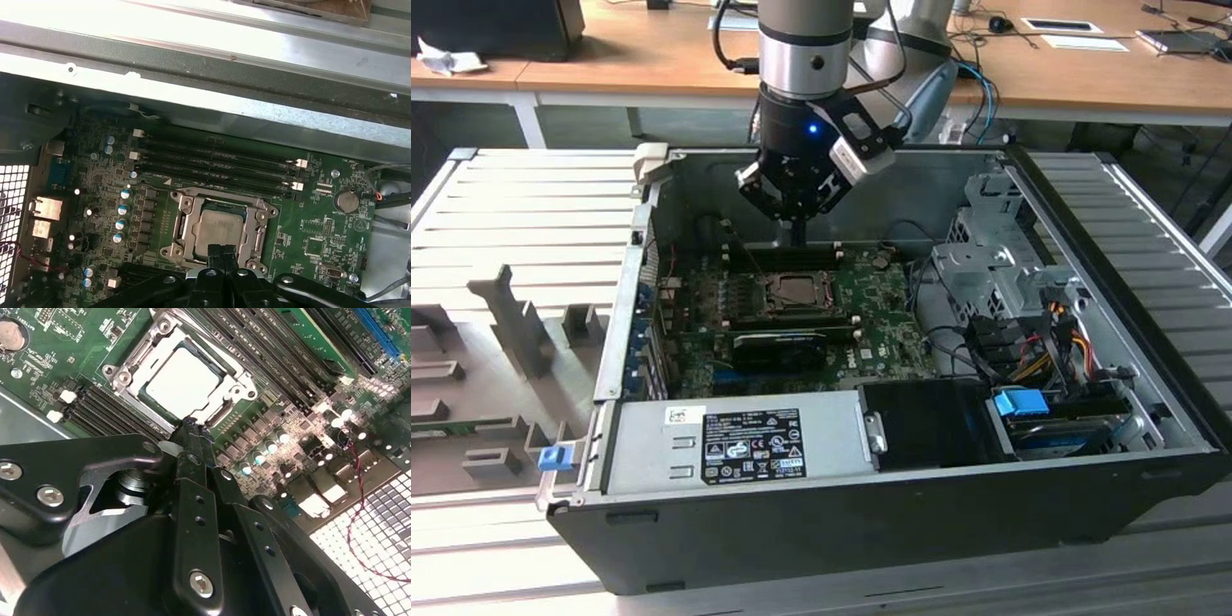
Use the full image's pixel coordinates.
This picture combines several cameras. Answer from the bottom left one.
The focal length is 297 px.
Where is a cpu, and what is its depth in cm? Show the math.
Position in the image: (181, 377)
Opposite edges: (164, 409), (203, 362)
Size in the image = √((203 − 164)² + (409 − 362)²) = 61 px
True size ≈ 4.4 cm
Distance = focal length × true size / size in the image = 297 × 4.4 / 61 = 21.4 cm
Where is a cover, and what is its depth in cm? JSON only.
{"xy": [223, 360], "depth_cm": 21.3}
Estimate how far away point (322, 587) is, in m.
0.087
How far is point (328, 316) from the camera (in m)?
0.189
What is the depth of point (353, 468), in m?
0.243
